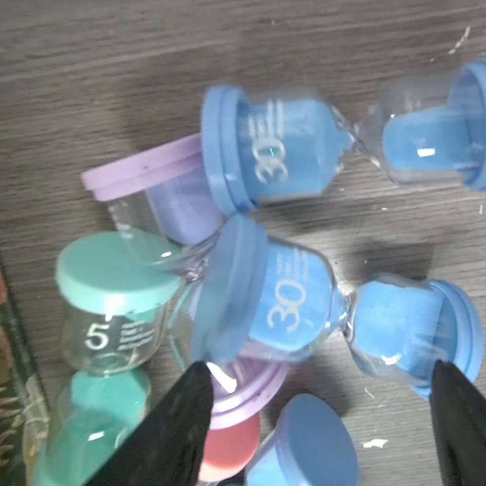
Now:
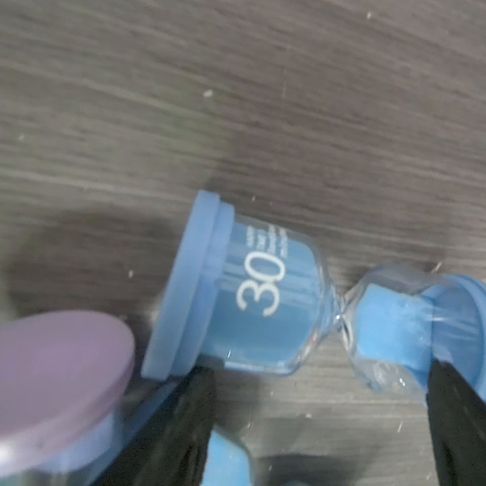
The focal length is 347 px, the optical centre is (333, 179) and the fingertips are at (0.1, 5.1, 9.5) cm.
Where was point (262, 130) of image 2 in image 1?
out of view
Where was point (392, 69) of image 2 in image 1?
out of view
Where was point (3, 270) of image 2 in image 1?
[131, 131]
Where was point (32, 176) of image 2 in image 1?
[125, 57]
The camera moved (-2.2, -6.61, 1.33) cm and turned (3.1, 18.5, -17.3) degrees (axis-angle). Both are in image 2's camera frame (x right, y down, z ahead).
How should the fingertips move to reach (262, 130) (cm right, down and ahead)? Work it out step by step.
In image 1: out of view, so can't triangulate
Estimated depth ≈ 10.9 cm
Right of the camera = (x - centre x) * depth / focal length = (262 - 333) * 10.9 / 347 = -2.2 cm
Down from the camera = (y - centre y) * depth / focal length = (130 - 179) * 10.9 / 347 = -1.5 cm
From the fingertips = (right, down, depth) - fingertips = (-2.2, -1.5, 10.9) - (0.1, 5.1, 9.5) = (-2.3, -6.6, 1.4) cm
Between the fingers? no
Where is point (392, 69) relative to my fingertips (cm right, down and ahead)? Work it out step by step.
In image 1: out of view, so can't triangulate
Estimated depth ≈ 11.5 cm
Right of the camera ≈ 2.0 cm
Down from the camera ≈ -3.4 cm
From the fingertips = (right, down, depth) - fingertips = (2.0, -3.4, 11.5) - (0.1, 5.1, 9.5) = (1.9, -8.5, 2.0) cm
Between the fingers? no
